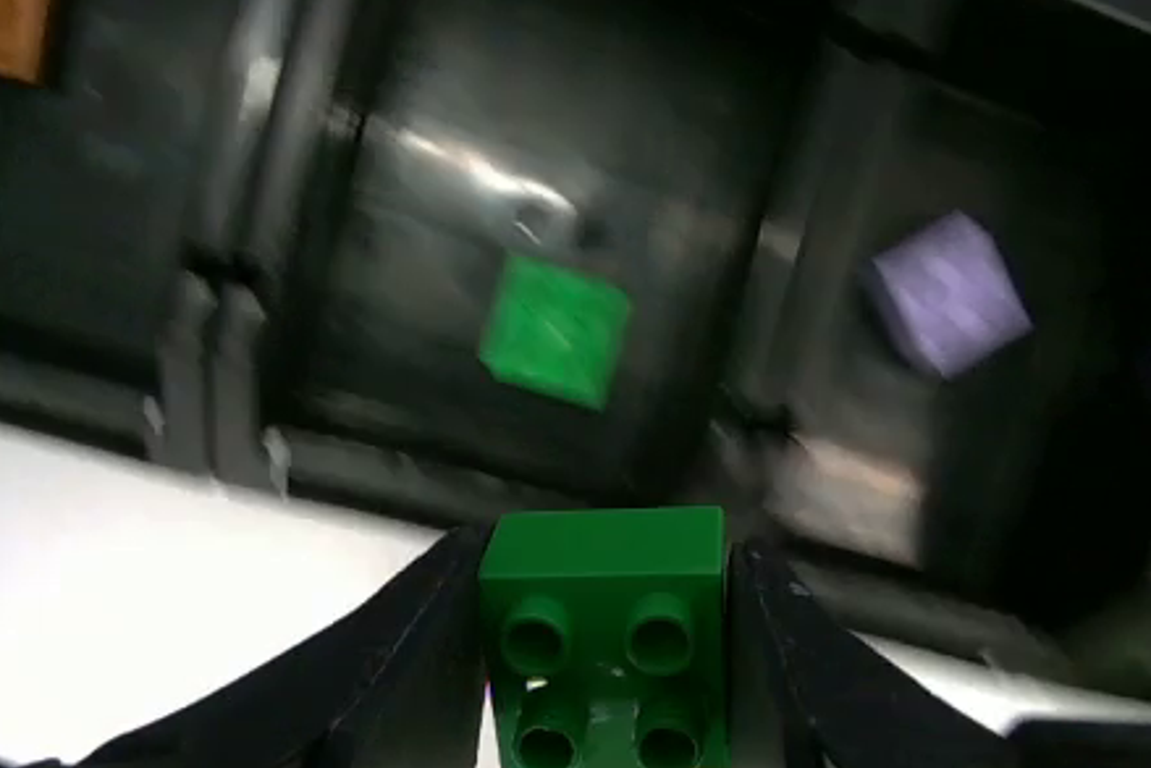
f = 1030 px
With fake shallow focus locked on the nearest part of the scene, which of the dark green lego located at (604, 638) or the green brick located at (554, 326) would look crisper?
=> the dark green lego
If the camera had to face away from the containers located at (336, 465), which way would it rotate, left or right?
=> right
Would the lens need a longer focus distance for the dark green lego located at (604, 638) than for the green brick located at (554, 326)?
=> no
